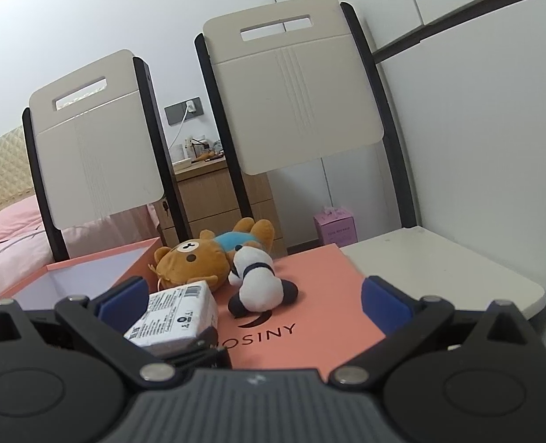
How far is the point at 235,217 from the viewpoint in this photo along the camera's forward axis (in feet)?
3.478

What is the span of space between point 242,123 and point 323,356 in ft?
1.417

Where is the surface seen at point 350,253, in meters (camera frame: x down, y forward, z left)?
(0.057, 0.572, -0.138)

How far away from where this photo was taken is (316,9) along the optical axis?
0.549m

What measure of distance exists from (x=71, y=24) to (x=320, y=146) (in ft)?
4.832

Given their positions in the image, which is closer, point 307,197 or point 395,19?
point 395,19

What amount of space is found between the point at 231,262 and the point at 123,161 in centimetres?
31.4

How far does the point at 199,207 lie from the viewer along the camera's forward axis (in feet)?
3.404

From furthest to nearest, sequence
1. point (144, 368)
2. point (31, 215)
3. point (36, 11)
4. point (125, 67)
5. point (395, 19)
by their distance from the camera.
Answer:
point (36, 11)
point (31, 215)
point (125, 67)
point (395, 19)
point (144, 368)

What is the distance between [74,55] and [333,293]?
157.4 cm

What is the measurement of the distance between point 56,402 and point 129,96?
643 millimetres

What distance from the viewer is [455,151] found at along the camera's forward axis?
1.403ft

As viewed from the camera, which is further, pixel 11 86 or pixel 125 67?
pixel 11 86

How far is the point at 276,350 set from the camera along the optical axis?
1.012 feet

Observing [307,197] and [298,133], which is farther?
[307,197]

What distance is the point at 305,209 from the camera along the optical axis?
4.941ft

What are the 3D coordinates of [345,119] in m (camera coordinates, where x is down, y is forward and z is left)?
(-0.187, 0.582, -0.136)

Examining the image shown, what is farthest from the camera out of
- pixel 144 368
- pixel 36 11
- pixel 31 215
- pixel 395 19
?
pixel 36 11

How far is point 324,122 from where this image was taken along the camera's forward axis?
581 millimetres

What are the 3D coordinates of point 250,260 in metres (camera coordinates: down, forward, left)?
(0.049, 0.414, 0.028)

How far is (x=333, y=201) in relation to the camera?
1477mm

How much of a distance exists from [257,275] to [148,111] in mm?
396

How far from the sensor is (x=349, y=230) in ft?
3.987
